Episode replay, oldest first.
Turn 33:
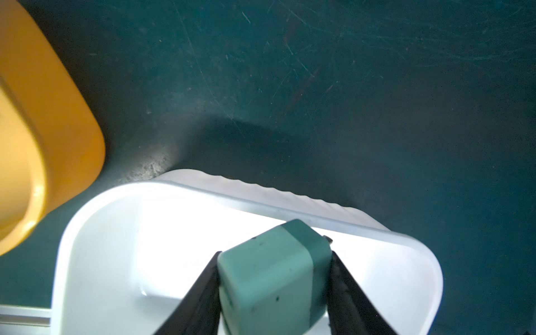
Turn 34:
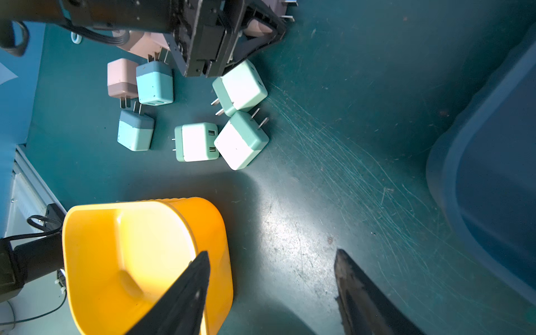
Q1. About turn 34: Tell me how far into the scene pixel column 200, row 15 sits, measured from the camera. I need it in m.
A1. 0.111

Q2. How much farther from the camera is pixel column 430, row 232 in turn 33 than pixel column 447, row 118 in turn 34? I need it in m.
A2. 0.065

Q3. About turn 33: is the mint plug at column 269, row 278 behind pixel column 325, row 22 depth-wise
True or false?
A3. False

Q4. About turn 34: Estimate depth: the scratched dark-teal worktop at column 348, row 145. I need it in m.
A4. 0.175

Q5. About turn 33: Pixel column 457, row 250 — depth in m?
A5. 0.222

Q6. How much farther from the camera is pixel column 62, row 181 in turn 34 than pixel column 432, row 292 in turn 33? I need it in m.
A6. 0.248

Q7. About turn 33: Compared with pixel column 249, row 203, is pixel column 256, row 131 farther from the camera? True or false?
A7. True

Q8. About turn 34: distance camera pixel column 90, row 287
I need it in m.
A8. 0.276

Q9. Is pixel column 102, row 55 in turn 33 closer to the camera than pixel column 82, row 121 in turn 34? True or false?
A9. True

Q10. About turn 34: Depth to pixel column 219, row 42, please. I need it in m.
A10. 0.128

